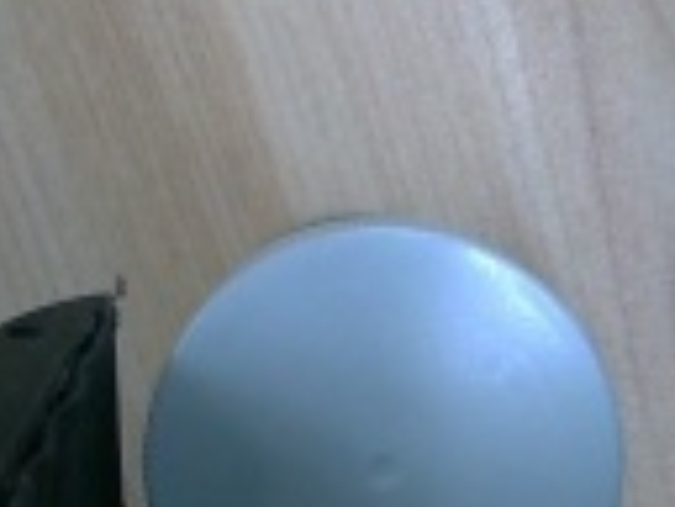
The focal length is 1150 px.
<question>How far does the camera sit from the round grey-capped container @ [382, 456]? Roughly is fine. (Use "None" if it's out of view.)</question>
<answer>9 centimeters.</answer>
